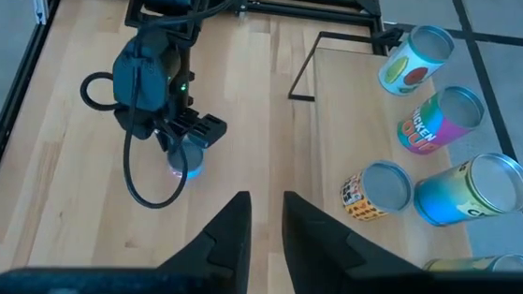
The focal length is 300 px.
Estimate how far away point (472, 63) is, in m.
1.92
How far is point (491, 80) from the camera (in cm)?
187.8
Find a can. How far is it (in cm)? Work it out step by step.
Location: (423, 52)
Endpoints: (399, 46), (431, 73)
Size in the image = sqrt((431 - 399)^2 + (73 - 46)^2) = 42 px
Real size: about 5.9 cm
Distance = focal length * real size / size in the image = 300 * 5.9 / 42 = 42.1 cm
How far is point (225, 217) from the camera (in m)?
0.08
